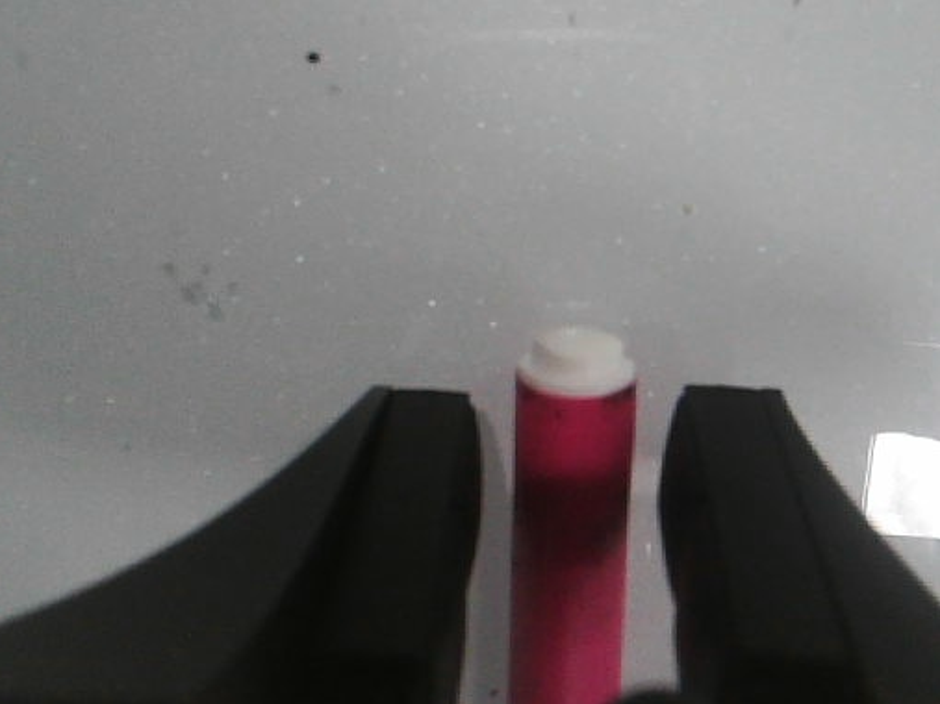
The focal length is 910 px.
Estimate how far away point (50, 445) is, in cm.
13.0
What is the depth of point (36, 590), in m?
0.134
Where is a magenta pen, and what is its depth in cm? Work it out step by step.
Pixel: (573, 384)
Edges: (514, 530), (625, 533)
Size in pixels = √((625 − 514)² + (533 − 530)²) = 111 px
Physical size ≈ 1.4 cm
Depth = focal length × physical size / size in pixels = 910 × 1.4 / 111 = 11.5 cm
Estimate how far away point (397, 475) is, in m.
0.095
